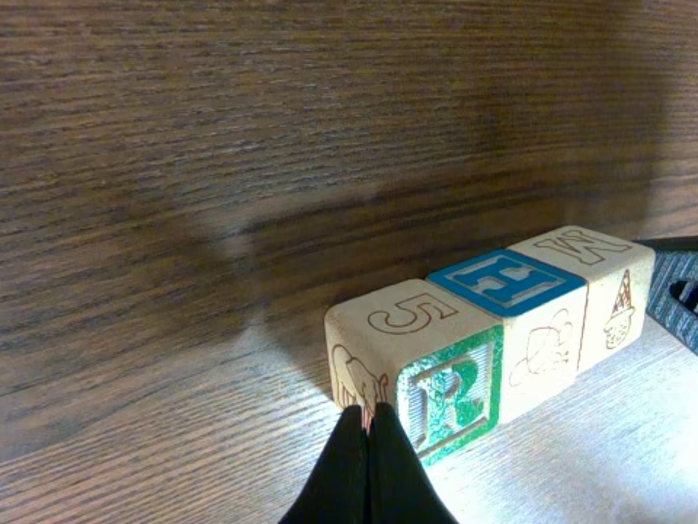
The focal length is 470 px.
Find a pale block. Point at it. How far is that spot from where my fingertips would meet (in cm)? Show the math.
Where the fingertips would meet: pixel (367, 430), depth ≈ 9.5 cm
Pale block: pixel (614, 262), depth ≈ 12.8 cm
Ahead = object depth − fingertip depth = 12.8 − 9.5 = 3.3 cm
Right of the fingertips ≈ 6.7 cm
Down from the fingertips ≈ -3.4 cm
Straight-line distance = √(ahead² + right² + down²) = √(3.3² + 6.7² + (-3.4)²) = 8.2 cm
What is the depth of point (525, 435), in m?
0.18
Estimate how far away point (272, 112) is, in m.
0.09
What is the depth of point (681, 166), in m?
0.19
